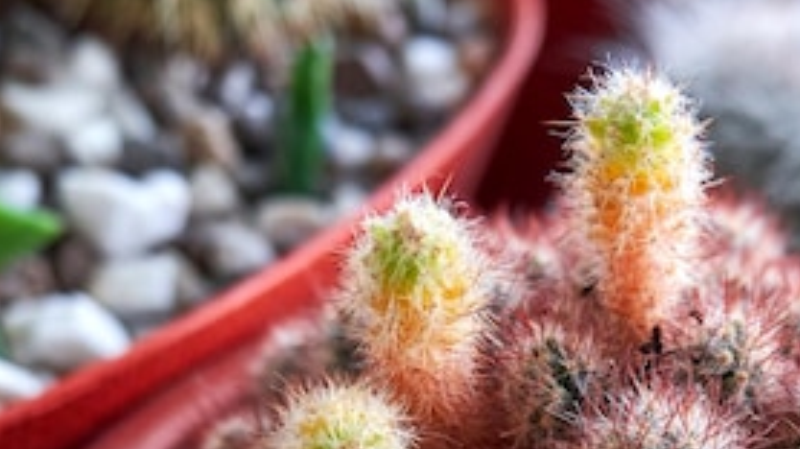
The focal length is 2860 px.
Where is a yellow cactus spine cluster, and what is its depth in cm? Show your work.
Location: (637, 191)
Opposite edges: (628, 70), (646, 332)
Size in the image = √((646 - 628)² + (332 - 70)²) = 263 px
Real size ≈ 2.0 cm
Distance = focal length · real size / size in the image = 2860 · 2.0 / 263 = 21.7 cm
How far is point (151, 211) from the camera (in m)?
0.306
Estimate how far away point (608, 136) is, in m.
0.221
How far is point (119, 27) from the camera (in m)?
0.333
